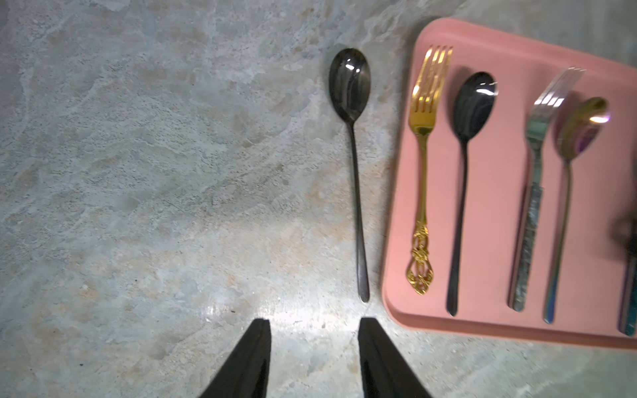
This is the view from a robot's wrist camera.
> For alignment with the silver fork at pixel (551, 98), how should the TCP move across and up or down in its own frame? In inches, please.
It's 9.3 in right and 2.9 in up.
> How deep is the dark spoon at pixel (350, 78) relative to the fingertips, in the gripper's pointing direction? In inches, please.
Close to 6.1 in.
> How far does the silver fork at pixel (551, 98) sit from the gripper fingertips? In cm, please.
Close to 30.5 cm.
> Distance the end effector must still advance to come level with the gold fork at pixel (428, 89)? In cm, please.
Estimated 16.4 cm.
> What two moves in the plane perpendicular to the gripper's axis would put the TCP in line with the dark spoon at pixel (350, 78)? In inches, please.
It's 1.2 in right and 3.5 in up.
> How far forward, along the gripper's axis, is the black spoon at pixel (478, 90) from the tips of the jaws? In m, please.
0.154 m along the approach axis.
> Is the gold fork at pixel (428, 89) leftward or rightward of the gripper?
Right, no doubt.
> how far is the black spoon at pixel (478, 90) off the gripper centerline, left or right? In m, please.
Around 0.145 m right.
